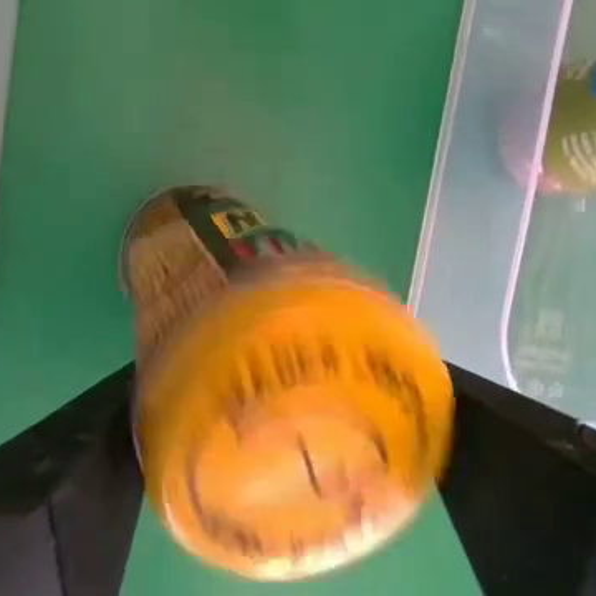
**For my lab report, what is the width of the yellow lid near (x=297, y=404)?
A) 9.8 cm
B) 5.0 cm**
B) 5.0 cm

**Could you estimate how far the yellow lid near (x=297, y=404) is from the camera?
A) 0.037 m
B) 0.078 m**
B) 0.078 m

